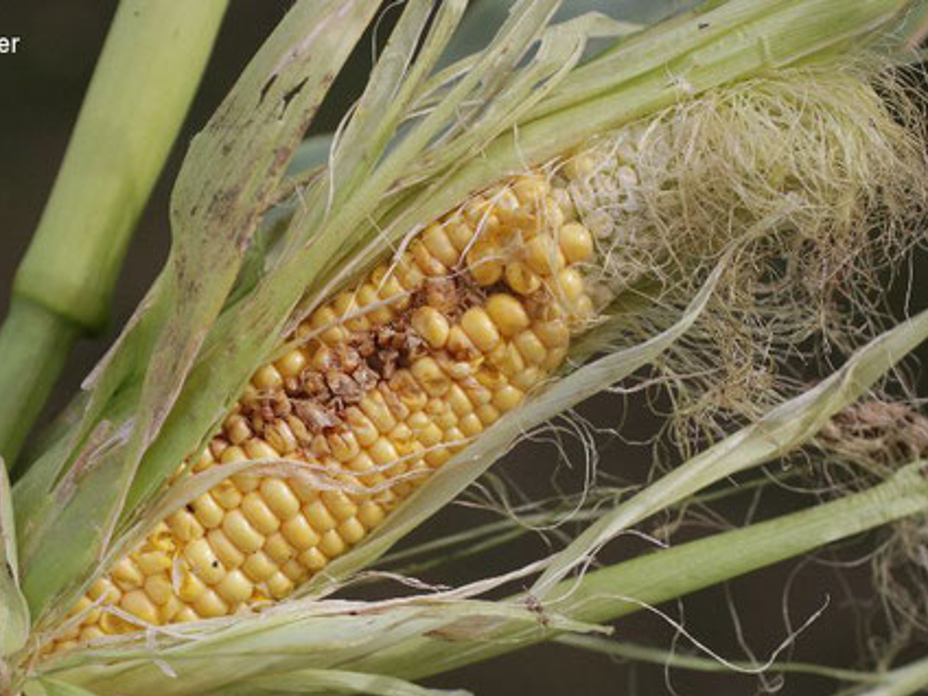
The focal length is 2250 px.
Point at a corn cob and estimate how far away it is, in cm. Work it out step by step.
Position in the image: (364, 410)
Edges: (44, 651), (583, 160)
Span in pixels = √((583 − 44)² + (651 − 160)²) = 729 px
Physical span ≈ 15.5 cm
Depth = focal length × physical span ÷ span in pixels = 2250 × 15.5 ÷ 729 = 47.8 cm
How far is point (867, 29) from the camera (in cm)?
47.4
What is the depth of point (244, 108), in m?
0.46
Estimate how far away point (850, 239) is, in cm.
48.9
